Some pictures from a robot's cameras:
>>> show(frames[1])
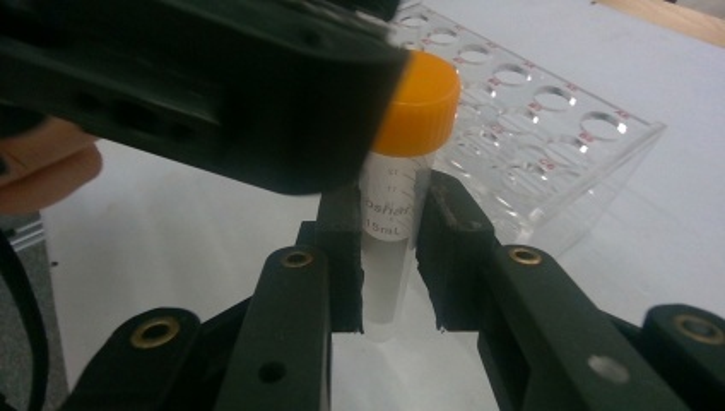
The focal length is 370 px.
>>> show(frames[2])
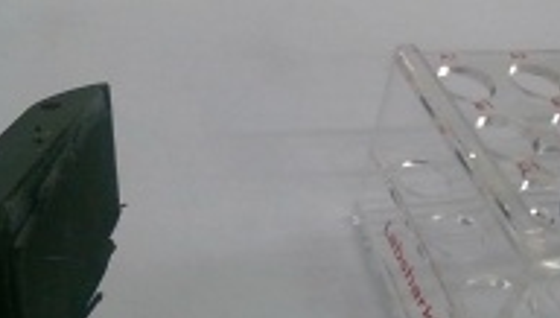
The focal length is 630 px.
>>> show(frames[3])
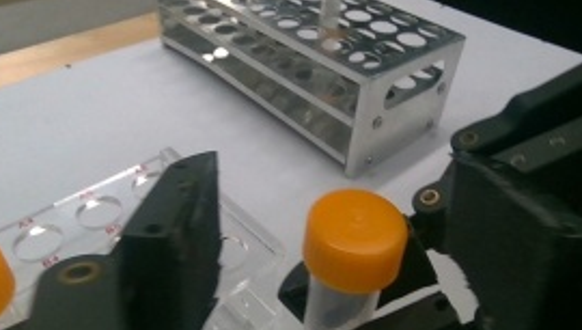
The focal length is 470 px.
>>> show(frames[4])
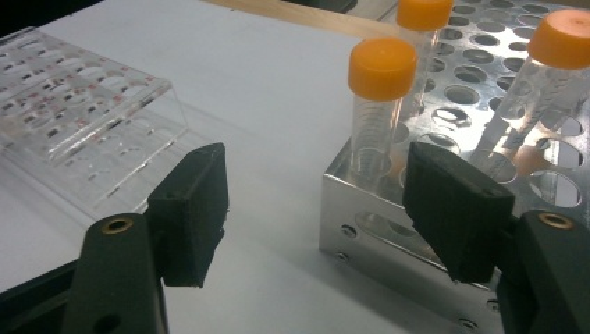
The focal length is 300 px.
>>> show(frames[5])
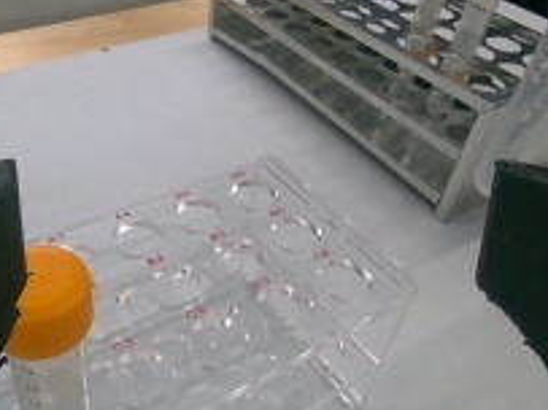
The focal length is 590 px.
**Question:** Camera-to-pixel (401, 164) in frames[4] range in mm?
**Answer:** 133 mm

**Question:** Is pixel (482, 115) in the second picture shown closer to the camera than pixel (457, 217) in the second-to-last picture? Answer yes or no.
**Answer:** No

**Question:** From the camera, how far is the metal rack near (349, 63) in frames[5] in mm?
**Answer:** 361 mm

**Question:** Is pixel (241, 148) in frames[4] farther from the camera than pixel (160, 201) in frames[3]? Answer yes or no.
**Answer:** Yes

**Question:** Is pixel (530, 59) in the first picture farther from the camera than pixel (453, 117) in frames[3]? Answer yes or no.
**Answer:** No

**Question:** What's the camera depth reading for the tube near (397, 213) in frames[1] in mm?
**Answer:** 78 mm

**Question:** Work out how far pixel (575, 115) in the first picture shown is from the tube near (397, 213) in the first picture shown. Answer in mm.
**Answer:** 119 mm

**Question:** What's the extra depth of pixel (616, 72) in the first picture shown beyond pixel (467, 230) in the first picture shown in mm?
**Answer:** 215 mm

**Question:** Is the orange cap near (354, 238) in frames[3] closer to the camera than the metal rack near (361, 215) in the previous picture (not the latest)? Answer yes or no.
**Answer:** Yes

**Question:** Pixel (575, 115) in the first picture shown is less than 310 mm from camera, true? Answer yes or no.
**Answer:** Yes

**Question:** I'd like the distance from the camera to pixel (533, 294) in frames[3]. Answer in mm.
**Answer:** 67 mm

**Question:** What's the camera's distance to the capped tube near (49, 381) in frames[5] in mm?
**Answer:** 113 mm

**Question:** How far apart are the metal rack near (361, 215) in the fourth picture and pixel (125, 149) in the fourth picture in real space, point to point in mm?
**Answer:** 164 mm

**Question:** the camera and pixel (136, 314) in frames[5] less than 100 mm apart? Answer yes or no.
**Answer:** No

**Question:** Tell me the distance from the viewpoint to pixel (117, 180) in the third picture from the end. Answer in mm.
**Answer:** 192 mm

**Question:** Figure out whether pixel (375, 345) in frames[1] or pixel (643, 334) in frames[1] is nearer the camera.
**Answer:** Pixel (643, 334) in frames[1]

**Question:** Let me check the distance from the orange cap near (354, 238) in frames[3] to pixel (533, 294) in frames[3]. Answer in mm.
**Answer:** 32 mm

